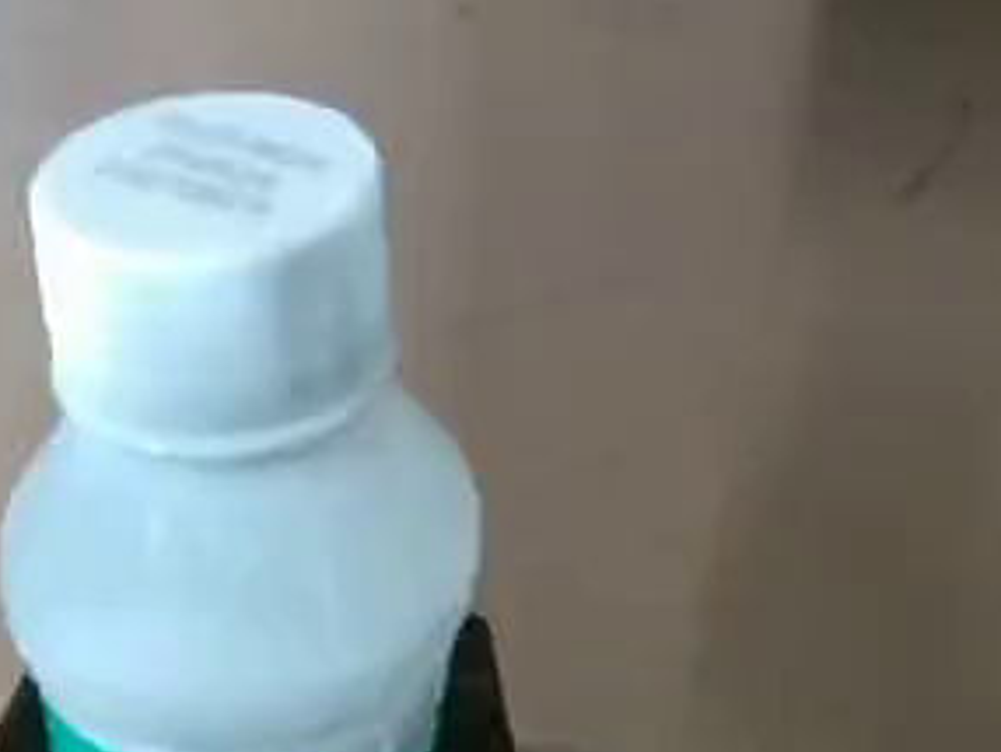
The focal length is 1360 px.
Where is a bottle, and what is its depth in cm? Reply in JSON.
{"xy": [243, 526], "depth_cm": 11.5}
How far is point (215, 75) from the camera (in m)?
0.244
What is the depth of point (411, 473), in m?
0.122
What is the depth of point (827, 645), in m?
0.288
